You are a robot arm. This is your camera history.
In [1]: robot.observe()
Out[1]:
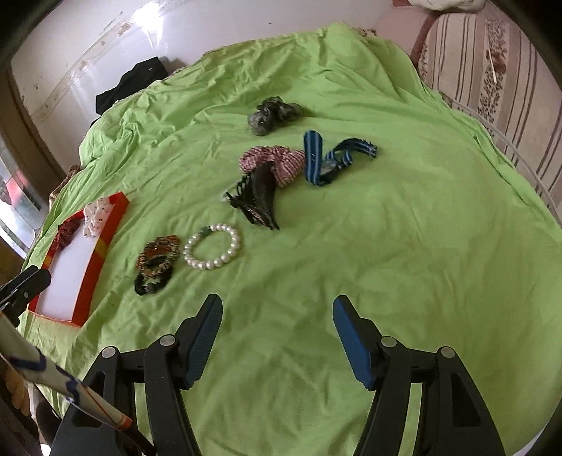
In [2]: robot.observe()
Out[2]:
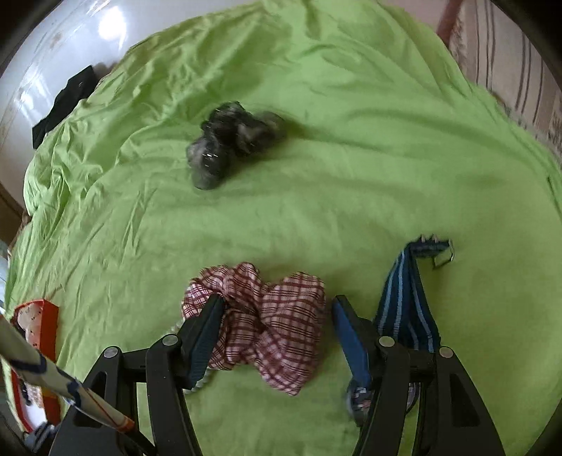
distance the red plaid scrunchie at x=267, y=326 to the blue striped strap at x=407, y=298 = 75 mm
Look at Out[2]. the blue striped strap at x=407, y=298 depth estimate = 95 mm
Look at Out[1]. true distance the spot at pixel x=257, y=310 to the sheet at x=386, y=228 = 147 mm
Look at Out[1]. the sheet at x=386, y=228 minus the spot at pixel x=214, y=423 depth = 76 mm
